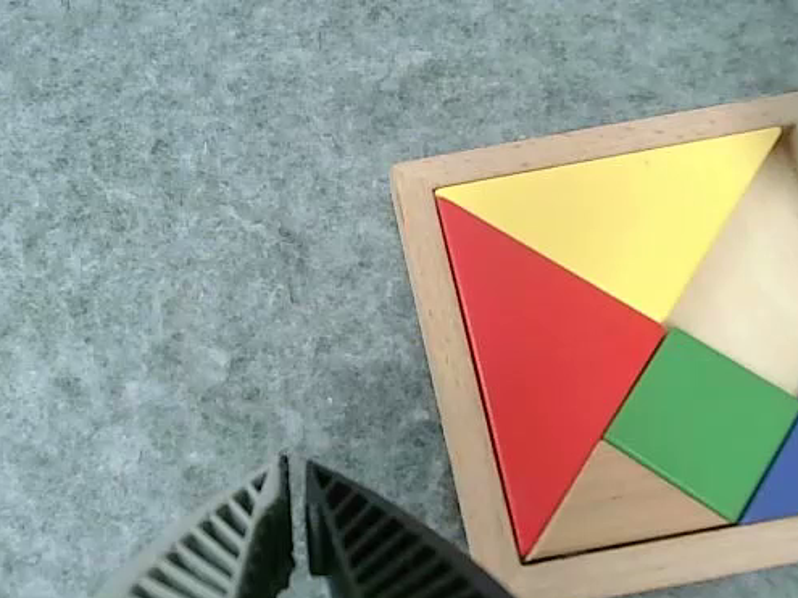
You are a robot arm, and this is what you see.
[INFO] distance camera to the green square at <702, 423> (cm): 16.7
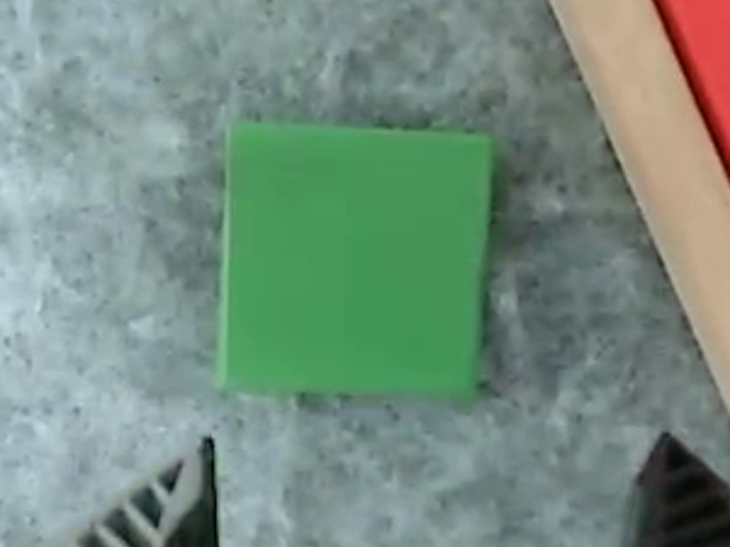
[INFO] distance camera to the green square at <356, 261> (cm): 13.5
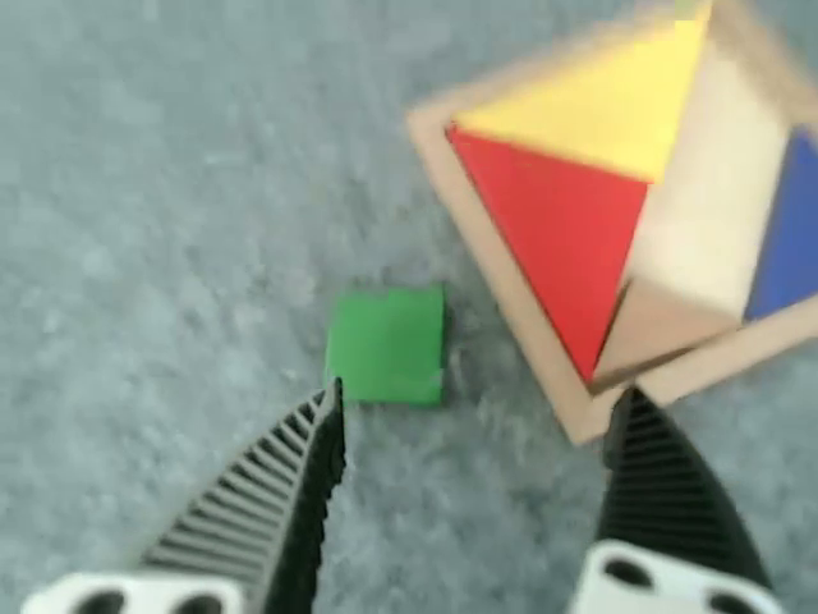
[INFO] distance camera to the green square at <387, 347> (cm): 16.3
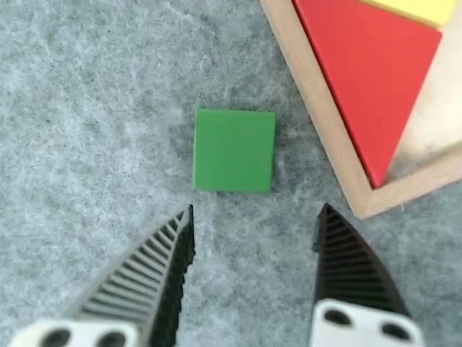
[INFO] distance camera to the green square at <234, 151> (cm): 13.2
